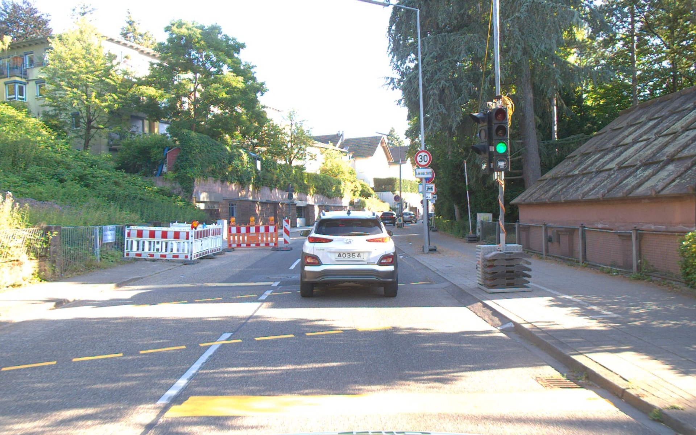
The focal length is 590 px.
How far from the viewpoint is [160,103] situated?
4054 cm

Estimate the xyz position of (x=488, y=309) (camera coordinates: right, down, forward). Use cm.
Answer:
(212, 143, 918)

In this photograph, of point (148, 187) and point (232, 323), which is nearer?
point (232, 323)

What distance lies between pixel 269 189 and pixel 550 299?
145ft

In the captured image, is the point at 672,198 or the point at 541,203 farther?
the point at 541,203

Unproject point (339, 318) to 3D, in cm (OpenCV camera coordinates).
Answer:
(-21, 149, 874)

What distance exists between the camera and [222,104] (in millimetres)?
41340

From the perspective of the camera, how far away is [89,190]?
27.7 metres

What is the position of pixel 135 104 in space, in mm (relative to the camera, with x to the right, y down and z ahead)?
(-16391, -7837, 43993)

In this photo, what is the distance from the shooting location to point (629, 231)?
1206 centimetres

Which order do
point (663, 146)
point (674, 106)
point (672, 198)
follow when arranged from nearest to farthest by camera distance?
point (672, 198)
point (663, 146)
point (674, 106)

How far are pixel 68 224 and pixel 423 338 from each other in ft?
42.6

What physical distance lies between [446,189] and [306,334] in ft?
82.6

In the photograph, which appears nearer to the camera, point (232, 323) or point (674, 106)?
point (232, 323)

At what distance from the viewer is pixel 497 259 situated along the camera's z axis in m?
10.7

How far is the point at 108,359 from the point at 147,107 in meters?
40.3

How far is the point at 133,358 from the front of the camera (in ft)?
21.8

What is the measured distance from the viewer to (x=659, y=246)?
13.5 meters

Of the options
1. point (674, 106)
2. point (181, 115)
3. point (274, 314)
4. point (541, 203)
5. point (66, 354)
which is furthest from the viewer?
point (181, 115)

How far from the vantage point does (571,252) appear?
18.2 meters

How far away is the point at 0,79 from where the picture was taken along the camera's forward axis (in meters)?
49.0

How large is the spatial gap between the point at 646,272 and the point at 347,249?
5.99 m

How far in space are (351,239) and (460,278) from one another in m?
3.96
